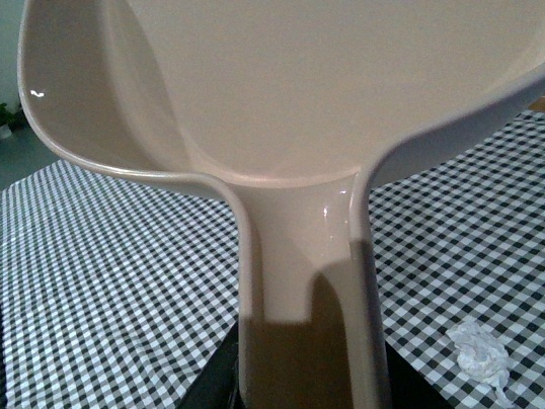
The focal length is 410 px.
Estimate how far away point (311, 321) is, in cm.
8.7
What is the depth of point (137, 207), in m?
0.914
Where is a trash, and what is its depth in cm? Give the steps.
Location: (482, 353)
Opposite edges: (468, 377), (505, 350)
Size in the image = √((505 − 468)² + (377 − 350)²) = 46 px
Real size ≈ 4.7 cm
Depth = focal length × real size ÷ size in the image = 410 × 4.7 ÷ 46 = 41.9 cm
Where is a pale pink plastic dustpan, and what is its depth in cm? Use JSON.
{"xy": [328, 90], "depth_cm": 16.2}
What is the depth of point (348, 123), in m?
0.156
